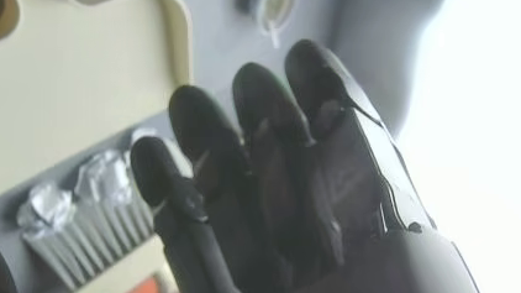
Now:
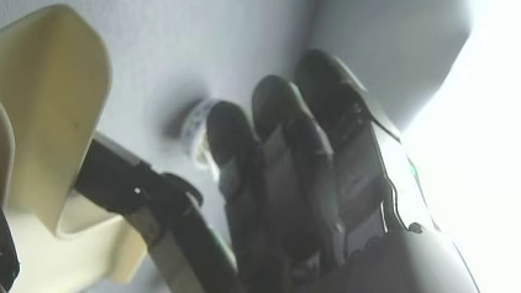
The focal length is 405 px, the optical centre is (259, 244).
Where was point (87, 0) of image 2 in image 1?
out of view
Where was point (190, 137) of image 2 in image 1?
[256, 4]
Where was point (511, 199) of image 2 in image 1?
out of view
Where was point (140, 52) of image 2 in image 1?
out of view
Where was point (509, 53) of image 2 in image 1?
out of view
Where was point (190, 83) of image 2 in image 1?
out of view
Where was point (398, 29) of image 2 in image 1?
out of view
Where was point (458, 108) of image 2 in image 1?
out of view
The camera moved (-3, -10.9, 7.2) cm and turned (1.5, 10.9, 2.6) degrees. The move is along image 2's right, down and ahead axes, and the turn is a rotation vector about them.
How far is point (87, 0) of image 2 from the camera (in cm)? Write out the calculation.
Same point in image 1: out of view, so can't triangulate
Depth ≈ 14.1 cm
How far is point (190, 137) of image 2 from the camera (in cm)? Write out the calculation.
Same point in image 1: (256, 4)
Lens distortion: small
Corrected for the turn = (256, 4) rotated by (-1.5, -10.9, -2.6) degrees = (168, 15)
Disparity in y = 15 - 137 = -122 px
Pixels from centre = 15 - 244 = -229 px
Depth = (focal length * move down - pixels from centre * move ahead) / disparity = (405 * (-10.9) - (-229) * 7.2) / (-122) = (-4414.5 - (-1648.8)) / (-122) = -2765.7 / (-122) = 22.7 cm
